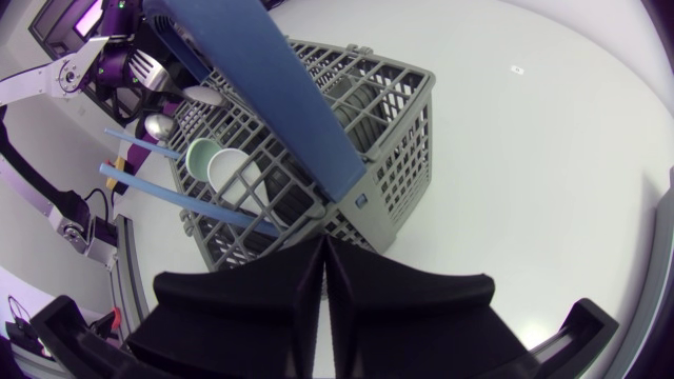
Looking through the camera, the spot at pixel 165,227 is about 32.3 centimetres away.
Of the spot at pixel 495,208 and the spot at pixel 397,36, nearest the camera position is the spot at pixel 495,208.
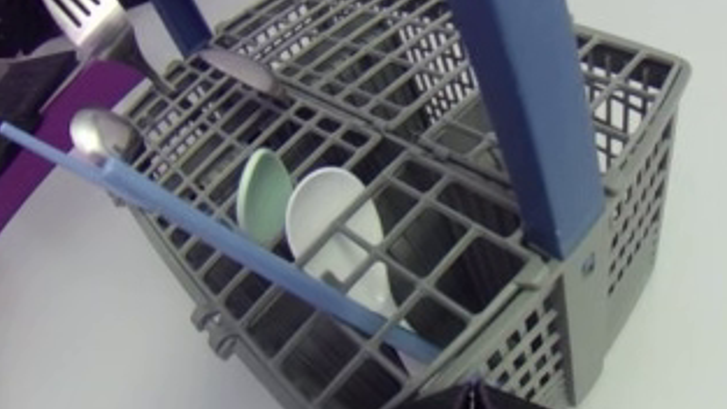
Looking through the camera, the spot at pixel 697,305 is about 19.9 centimetres away.
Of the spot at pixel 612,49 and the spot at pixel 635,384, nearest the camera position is the spot at pixel 612,49.
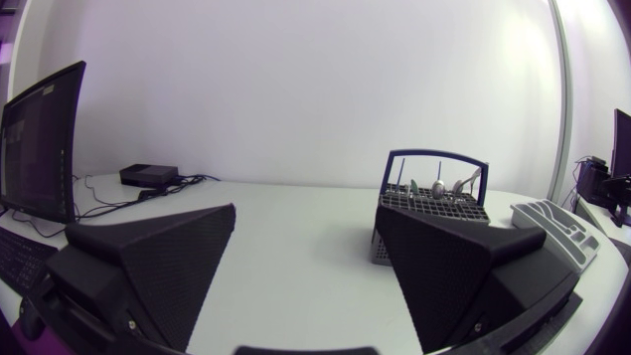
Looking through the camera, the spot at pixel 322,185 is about 81.1 centimetres away.
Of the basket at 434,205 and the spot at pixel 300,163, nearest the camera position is the basket at 434,205.
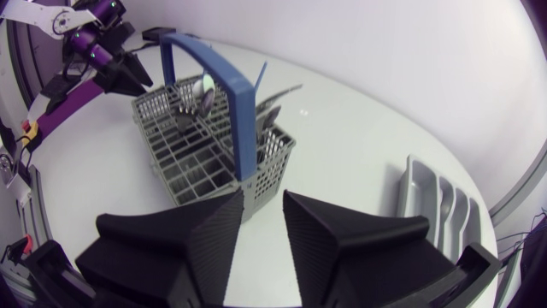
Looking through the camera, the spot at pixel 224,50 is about 73.3 centimetres away.
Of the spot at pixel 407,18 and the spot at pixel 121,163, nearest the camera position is the spot at pixel 121,163.
